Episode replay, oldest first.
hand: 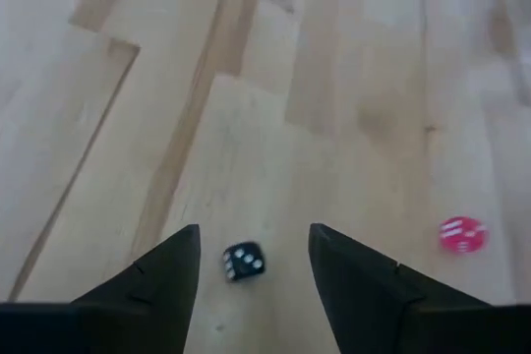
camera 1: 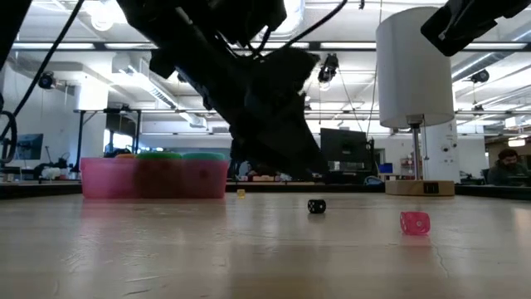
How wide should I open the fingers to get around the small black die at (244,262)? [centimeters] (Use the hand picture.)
1.7 centimetres
